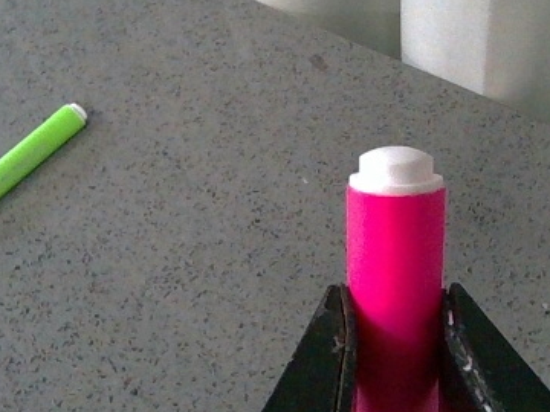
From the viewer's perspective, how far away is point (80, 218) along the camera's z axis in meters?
0.322

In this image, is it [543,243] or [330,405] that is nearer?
[330,405]

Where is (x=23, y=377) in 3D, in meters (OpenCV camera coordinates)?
(-0.110, 0.075, 0.281)

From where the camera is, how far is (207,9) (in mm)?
400

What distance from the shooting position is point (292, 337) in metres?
0.269

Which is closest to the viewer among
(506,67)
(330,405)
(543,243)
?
(330,405)

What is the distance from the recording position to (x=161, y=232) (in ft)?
1.014

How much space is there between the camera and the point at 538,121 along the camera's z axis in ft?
1.025

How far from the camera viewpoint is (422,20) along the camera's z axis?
0.322 meters

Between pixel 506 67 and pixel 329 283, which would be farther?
pixel 506 67

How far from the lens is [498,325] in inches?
10.15

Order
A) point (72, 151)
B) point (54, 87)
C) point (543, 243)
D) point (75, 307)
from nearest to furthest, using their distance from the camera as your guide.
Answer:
point (543, 243), point (75, 307), point (72, 151), point (54, 87)

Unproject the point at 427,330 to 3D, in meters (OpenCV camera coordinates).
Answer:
(0.023, 0.019, 0.091)

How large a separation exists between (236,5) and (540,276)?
0.258 meters

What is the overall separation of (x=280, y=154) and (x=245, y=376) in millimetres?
119

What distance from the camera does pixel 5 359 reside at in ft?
0.944

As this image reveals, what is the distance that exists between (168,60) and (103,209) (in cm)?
11.0

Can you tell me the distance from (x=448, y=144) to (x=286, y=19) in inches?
5.61

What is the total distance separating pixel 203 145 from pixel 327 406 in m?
0.275

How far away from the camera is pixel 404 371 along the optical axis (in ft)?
0.303

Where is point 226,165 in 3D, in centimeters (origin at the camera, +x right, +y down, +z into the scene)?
(-2.5, -2.2, 32.6)

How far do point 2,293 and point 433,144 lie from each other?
22.7 cm

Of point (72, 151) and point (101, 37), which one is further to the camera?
point (101, 37)
